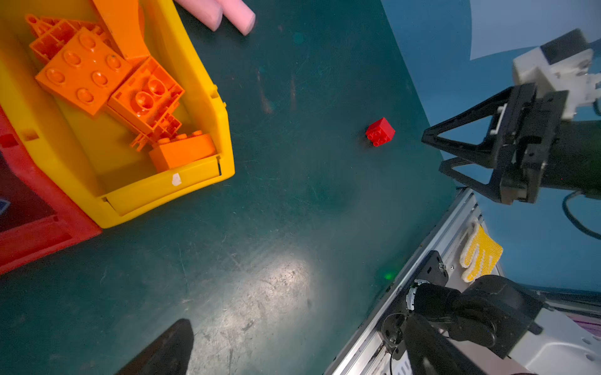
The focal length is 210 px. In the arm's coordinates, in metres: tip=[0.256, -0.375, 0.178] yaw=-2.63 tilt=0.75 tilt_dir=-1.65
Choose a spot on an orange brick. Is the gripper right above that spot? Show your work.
Orange brick: at (86, 71)
Where the gripper would land: (227, 268)
Offset right in the picture ~ -0.113 m
Offset up in the picture ~ 0.144 m
Picture right, in the arm's axes = (cos(yaw), sin(yaw)) = (cos(-2.63), sin(-2.63)) = (-0.872, -0.490)
Picture up, in the arm's axes = (-sin(yaw), cos(yaw)) = (0.490, -0.872)
Move = offset right * picture right + offset up * picture up = -0.113 * (-0.872, -0.490) + 0.144 * (0.490, -0.872) = (0.169, -0.070) m
Goal = tip + move = (0.256, -0.375) + (0.169, -0.070) = (0.425, -0.445) m
Distance to move = sqrt(0.169**2 + (-0.070)**2) = 0.183 m
Lined up (within 0.02 m)? 0.183 >= 0.02, so no
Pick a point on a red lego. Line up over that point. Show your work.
Red lego: at (380, 132)
Where the gripper would land: (227, 268)
Offset right in the picture ~ 0.225 m
Offset up in the picture ~ 0.188 m
Picture right, in the arm's axes = (cos(yaw), sin(yaw)) = (cos(-2.63), sin(-2.63)) = (-0.872, -0.490)
Picture up, in the arm's axes = (-sin(yaw), cos(yaw)) = (0.490, -0.872)
Move = offset right * picture right + offset up * picture up = 0.225 * (-0.872, -0.490) + 0.188 * (0.490, -0.872) = (-0.104, -0.274) m
Goal = tip + move = (0.256, -0.375) + (-0.104, -0.274) = (0.152, -0.649) m
Distance to move = sqrt((-0.104)**2 + (-0.274)**2) = 0.293 m
Lined up to begin with (within 0.02 m)? 0.293 >= 0.02, so no
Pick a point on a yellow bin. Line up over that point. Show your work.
Yellow bin: at (107, 176)
Where the gripper would land: (227, 268)
Offset right in the picture ~ -0.112 m
Offset up in the picture ~ 0.086 m
Picture right, in the arm's axes = (cos(yaw), sin(yaw)) = (cos(-2.63), sin(-2.63)) = (-0.872, -0.490)
Picture up, in the arm's axes = (-sin(yaw), cos(yaw)) = (0.490, -0.872)
Move = offset right * picture right + offset up * picture up = -0.112 * (-0.872, -0.490) + 0.086 * (0.490, -0.872) = (0.140, -0.020) m
Goal = tip + move = (0.256, -0.375) + (0.140, -0.020) = (0.396, -0.395) m
Distance to move = sqrt(0.140**2 + (-0.020)**2) = 0.141 m
Lined up to begin with (within 0.02 m)? 0.141 >= 0.02, so no
